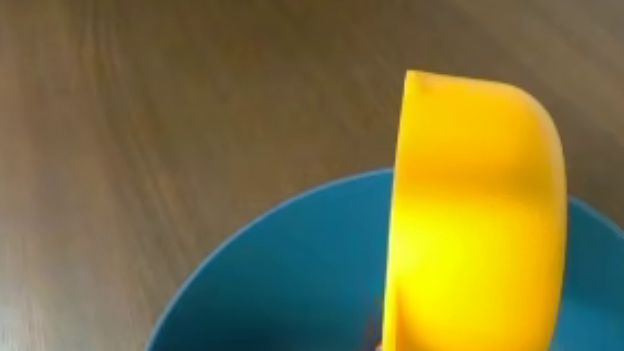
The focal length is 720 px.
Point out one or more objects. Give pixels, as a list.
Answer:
- scoop (473, 242)

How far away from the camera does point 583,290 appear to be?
24.1 centimetres

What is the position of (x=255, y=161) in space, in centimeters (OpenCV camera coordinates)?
(-3.3, -0.9, 45.6)

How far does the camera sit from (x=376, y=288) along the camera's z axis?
0.291 meters

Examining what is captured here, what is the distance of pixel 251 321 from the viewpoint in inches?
10.60

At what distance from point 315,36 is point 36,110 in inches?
8.34

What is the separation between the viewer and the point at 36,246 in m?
0.442

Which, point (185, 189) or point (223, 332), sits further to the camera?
point (185, 189)

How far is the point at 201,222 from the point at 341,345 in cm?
16.0

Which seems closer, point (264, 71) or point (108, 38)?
point (264, 71)

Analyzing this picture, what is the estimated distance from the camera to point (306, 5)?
58.6 cm

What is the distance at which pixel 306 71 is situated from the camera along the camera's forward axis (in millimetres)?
517

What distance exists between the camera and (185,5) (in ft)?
2.057

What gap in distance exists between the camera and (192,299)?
252mm

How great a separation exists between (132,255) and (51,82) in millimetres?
221

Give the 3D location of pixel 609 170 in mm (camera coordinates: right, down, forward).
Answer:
(167, -3, 383)

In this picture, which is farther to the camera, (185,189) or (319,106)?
(319,106)

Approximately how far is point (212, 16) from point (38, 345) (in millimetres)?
313
